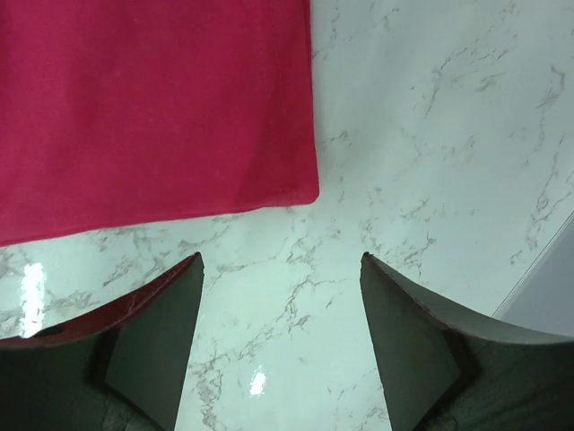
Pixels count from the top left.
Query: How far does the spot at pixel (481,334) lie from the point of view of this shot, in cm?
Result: Roughly 6.9 cm.
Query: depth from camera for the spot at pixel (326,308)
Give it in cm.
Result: Approximately 23.6 cm.
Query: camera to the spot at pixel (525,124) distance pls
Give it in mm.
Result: Close to 192 mm.
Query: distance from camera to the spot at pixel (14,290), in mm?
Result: Somewhere near 194 mm.
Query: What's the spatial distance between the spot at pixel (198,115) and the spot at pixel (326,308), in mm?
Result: Close to 147 mm.
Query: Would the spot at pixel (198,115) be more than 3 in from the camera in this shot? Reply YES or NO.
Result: YES
